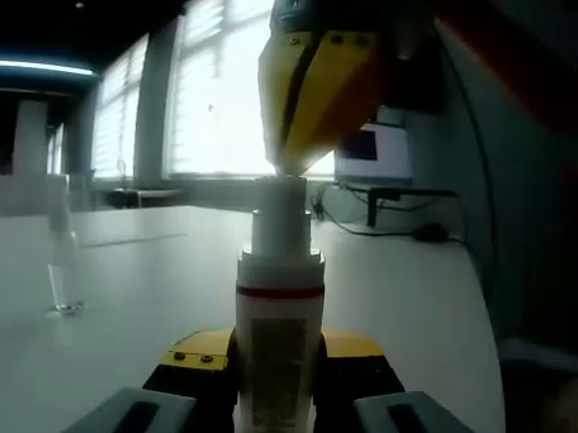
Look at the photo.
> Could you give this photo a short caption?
Robot gripper at a white table near bright windows
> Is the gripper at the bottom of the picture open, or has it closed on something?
It is closed around an object.
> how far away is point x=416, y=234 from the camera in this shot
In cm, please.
60.7 centimeters
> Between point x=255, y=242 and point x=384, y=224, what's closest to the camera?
Point x=255, y=242
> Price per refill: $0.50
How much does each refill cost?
$0.50 per refill
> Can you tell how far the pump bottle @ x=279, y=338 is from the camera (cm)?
8.1 centimeters
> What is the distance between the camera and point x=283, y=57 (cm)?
8.9 centimeters
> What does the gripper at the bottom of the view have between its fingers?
It is holding a white bottle with a red band.
